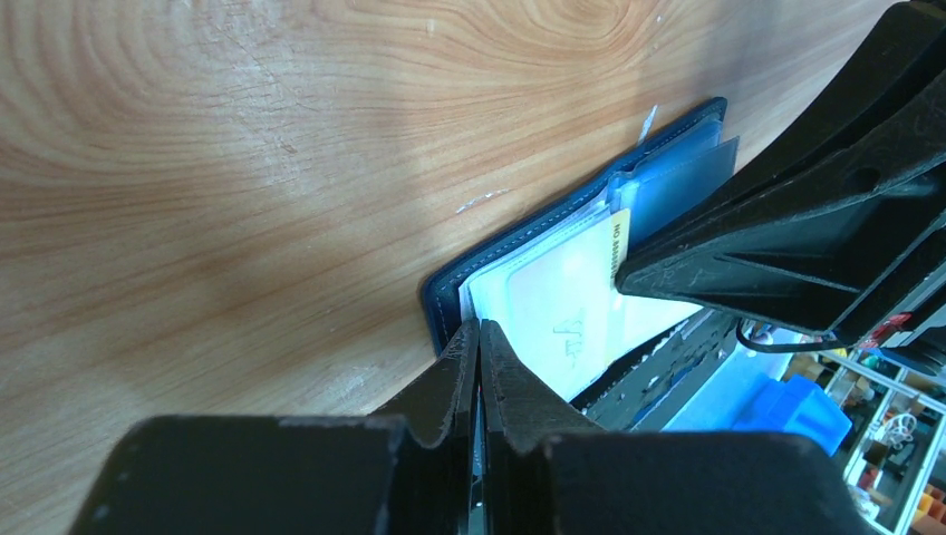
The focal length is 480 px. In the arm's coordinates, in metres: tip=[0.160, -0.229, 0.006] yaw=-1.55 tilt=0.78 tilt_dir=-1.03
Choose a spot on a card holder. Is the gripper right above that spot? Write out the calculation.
Card holder: at (701, 123)
Going straight down, the gripper lands at: (469, 323)
Offset right in the image: about 0.115 m
Offset up in the image: about 0.047 m
Image right, in the arm's axes = (cos(yaw), sin(yaw)) = (cos(-1.55), sin(-1.55)) = (0.021, -1.000)
Image up, in the arm's axes = (-sin(yaw), cos(yaw)) = (1.000, 0.021)
Move = offset right * image right + offset up * image up = 0.115 * (0.021, -1.000) + 0.047 * (1.000, 0.021) = (0.049, -0.114) m
Target = tip + move = (0.160, -0.229) + (0.049, -0.114) = (0.209, -0.343) m
Length of the move = sqrt(0.049^2 + (-0.114)^2) = 0.124 m
Lined up (within 0.02 m)? 0.124 >= 0.02, so no
